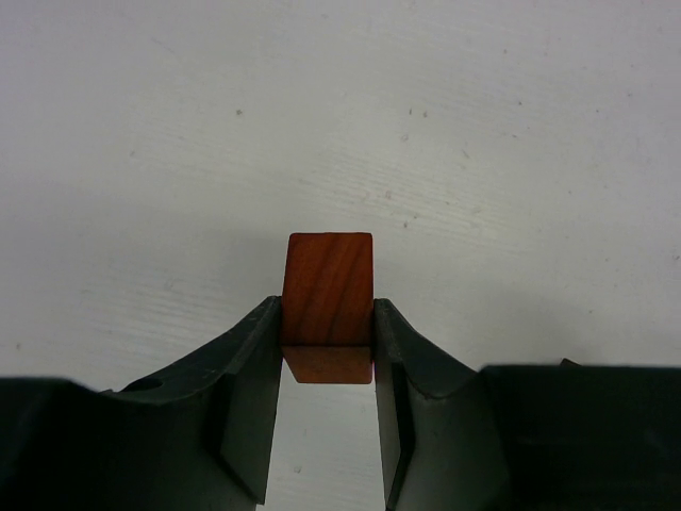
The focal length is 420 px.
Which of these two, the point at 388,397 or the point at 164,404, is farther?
the point at 388,397

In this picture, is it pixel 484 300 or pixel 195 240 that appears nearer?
pixel 195 240

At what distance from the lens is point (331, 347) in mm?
128

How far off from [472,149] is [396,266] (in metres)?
0.07

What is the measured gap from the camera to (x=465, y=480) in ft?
0.15

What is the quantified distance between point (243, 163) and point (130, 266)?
76 mm

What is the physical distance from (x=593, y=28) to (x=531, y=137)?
69 mm

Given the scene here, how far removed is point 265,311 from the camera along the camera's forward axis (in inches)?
5.08

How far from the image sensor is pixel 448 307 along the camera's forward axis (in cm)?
22.6

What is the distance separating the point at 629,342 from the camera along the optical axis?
0.24 meters

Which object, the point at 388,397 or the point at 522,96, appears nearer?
the point at 388,397

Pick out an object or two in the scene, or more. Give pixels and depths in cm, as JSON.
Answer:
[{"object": "reddish-brown block", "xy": [329, 287], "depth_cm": 13.5}]

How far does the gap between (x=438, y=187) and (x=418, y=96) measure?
0.160ft

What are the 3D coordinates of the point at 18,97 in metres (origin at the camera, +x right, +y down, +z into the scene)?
(-0.156, -0.077, 0.195)

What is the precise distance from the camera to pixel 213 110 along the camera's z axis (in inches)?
8.07

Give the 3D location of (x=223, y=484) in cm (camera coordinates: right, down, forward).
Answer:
(-2.3, 4.2, 7.7)

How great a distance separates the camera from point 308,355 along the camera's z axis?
0.14 m

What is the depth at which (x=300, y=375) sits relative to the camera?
157 mm
